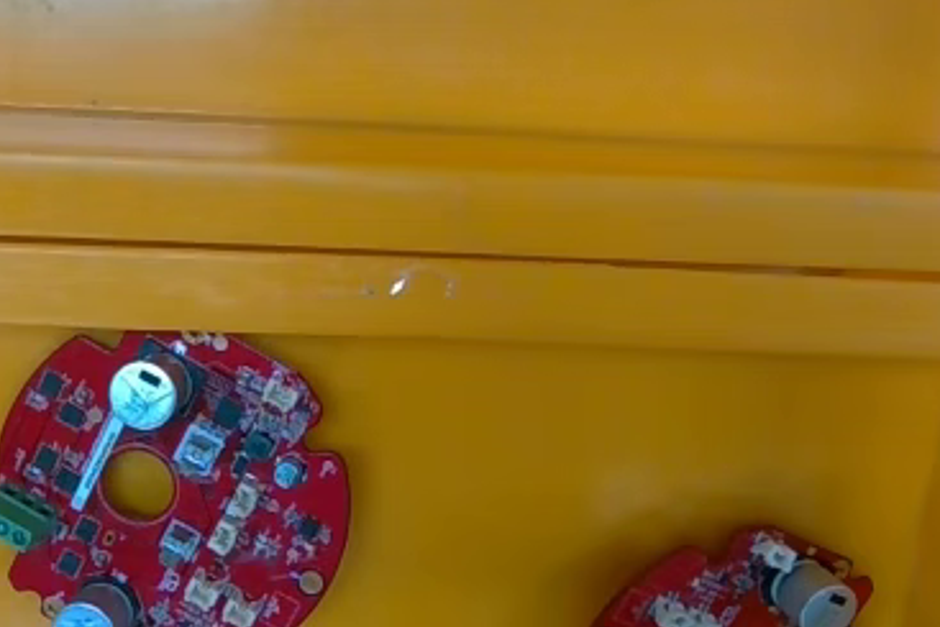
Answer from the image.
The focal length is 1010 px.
1. Width of the circuit board @ x=247, y=533 please. In millimeters, please. Format: JSON
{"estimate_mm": 92}
2. How much distance separates the camera from the circuit board @ x=247, y=533 in millimeters? Format: JSON
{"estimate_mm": 254}
